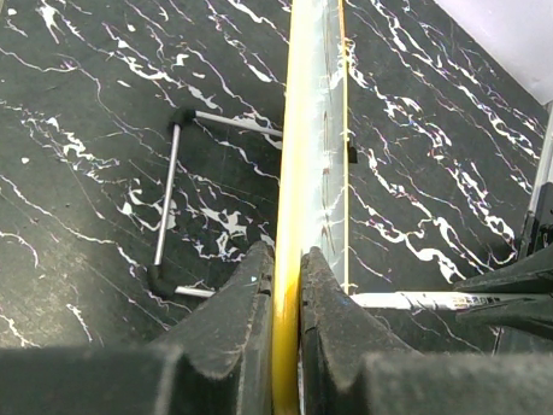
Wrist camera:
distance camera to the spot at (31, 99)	37.2 cm.
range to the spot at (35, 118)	36.7 cm.
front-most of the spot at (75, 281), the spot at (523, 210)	The spot at (75, 281).
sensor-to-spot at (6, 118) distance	35.7 cm.
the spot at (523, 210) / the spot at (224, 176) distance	38.6 cm.
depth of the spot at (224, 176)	42.4 cm.
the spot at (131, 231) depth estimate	36.9 cm.
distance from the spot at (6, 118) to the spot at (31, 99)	2.4 cm.
